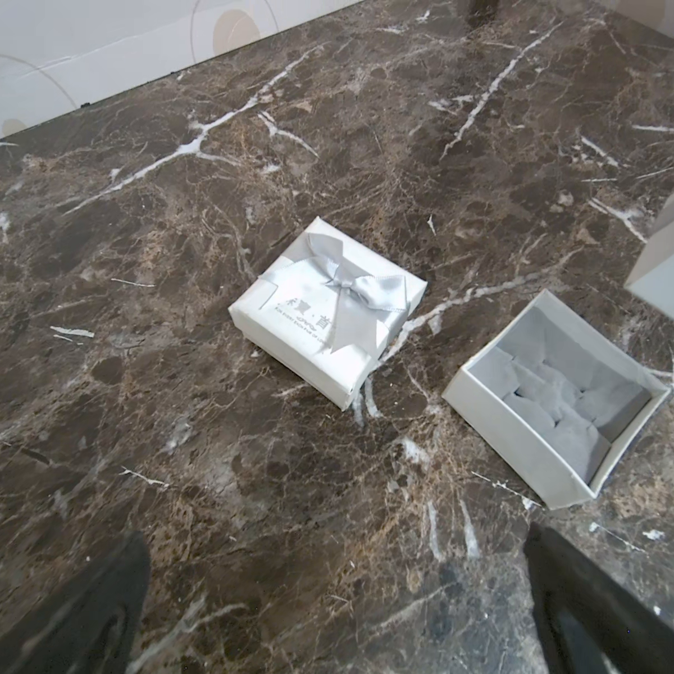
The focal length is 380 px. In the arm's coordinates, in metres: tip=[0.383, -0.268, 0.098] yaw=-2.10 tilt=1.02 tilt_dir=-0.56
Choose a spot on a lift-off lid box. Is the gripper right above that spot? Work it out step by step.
Lift-off lid box: at (553, 403)
Where the gripper would land: (328, 562)
Gap right in the image ≈ 0.106 m
Gap up in the image ≈ 0.061 m
Image right, in the arm's axes = (cos(yaw), sin(yaw)) = (cos(-2.10), sin(-2.10)) = (-0.505, -0.863)
Image up, in the arm's axes = (-sin(yaw), cos(yaw)) = (0.863, -0.505)
Move = gap right × image right + gap up × image up = 0.106 × (-0.505, -0.863) + 0.061 × (0.863, -0.505) = (-0.001, -0.122) m
New position = tip + move = (0.383, -0.268) + (-0.001, -0.122) = (0.382, -0.390) m
Distance to move = √((-0.001)² + (-0.122)²) = 0.122 m
Lined up (within 0.02 m)? 0.122 ≥ 0.02, so no
